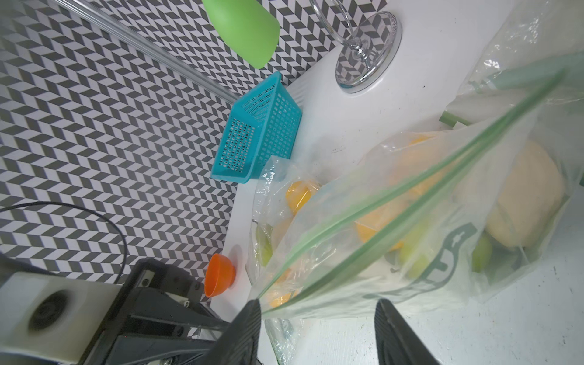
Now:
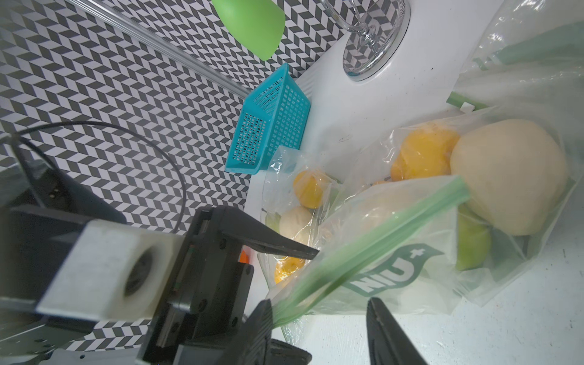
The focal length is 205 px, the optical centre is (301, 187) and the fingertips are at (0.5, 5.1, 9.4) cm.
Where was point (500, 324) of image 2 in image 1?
[497, 339]
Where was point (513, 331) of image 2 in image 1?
[509, 347]
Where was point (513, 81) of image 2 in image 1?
[505, 104]
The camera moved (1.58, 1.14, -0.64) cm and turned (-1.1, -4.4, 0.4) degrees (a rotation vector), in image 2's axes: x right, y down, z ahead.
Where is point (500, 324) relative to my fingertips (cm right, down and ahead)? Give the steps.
Same point in image 1: (497, 339)
Lens distortion: small
With the camera's turn undone = (497, 339) rotated by (1.1, 4.4, -0.4) degrees = (527, 344)
Parallax in x = 527 − 500 = 27 px
Pixels from centre = 527 − 301 = 226 px
Depth = (focal length × move right − pixels from centre × move ahead) / parallax = (205 × 1.58 − 226 × (-0.64)) / 27 = (323.9 − (-144.64)) / 27 = 468.54 / 27 = 17.4 cm
Right of the camera ≈ 17.0 cm
Down from the camera ≈ 10.9 cm
Offset = (right, down, depth) − fingertips = (17.0, 10.9, 17.4) − (0.5, 5.1, 9.4) = (16.5, 5.8, 8.0) cm
Would the fingertips close on that exact spot? no
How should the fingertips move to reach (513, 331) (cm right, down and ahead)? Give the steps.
Same point in image 1: (509, 347)
Lens distortion: small
With the camera's turn undone = (509, 347) rotated by (1.1, 4.4, -0.4) degrees = (541, 353)
Parallax in x = 541 − 513 = 28 px
Pixels from centre = 541 − 301 = 240 px
Depth = (focal length × move right − pixels from centre × move ahead) / parallax = (205 × 1.58 − 240 × (-0.64)) / 28 = (323.9 − (-153.6)) / 28 = 477.5 / 28 = 17.1 cm
Right of the camera ≈ 17.8 cm
Down from the camera ≈ 11.3 cm
Offset = (right, down, depth) − fingertips = (17.8, 11.3, 17.1) − (0.5, 5.1, 9.4) = (17.3, 6.2, 7.7) cm
Would the fingertips close on that exact spot? no
